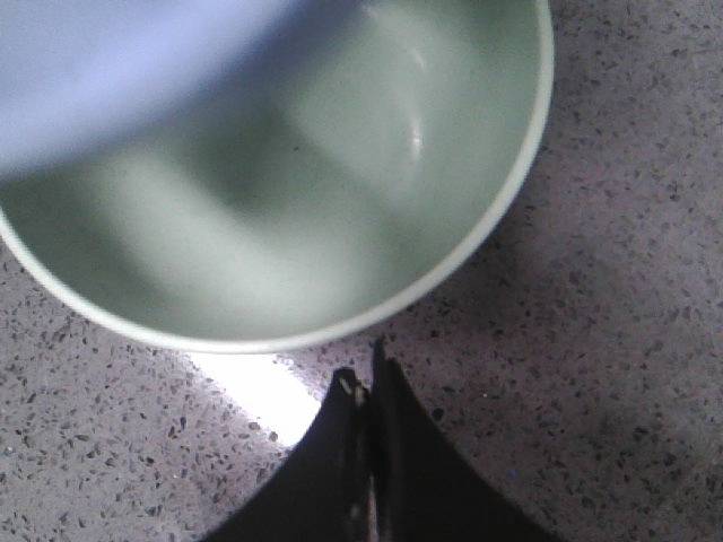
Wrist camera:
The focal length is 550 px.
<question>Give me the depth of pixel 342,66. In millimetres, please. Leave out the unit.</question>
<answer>179</answer>
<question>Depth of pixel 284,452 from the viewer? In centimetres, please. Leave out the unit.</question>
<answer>16.2</answer>
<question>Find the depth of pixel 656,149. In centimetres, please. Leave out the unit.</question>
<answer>17.2</answer>
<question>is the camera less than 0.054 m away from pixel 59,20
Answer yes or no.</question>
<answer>no</answer>
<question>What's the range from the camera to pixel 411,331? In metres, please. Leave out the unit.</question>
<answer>0.165</answer>
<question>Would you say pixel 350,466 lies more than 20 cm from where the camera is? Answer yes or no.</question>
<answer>no</answer>
